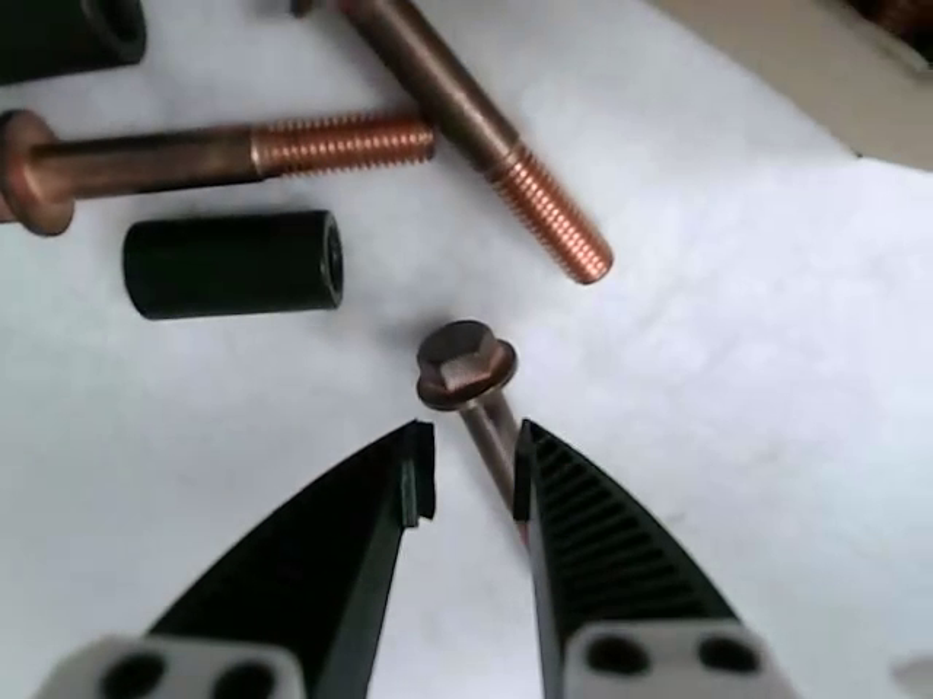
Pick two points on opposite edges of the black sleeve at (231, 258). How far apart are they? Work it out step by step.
Actual size ~ 1.9 cm
Edge pixels: (229, 216), (235, 313)
Apparent size = sqrt((235 - 229)**2 + (313 - 216)**2) = 97 px
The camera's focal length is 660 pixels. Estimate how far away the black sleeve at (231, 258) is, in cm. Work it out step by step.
Distance = focal length * actual size / apparent size = 660 * 1.9 / 97 = 12.9 cm
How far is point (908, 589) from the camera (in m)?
0.180
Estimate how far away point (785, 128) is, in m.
0.135
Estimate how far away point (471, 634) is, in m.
0.184
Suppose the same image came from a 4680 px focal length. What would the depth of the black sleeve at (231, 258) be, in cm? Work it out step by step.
Distance = focal length * actual size / apparent size = 4680 * 1.9 / 97 = 91.7 cm
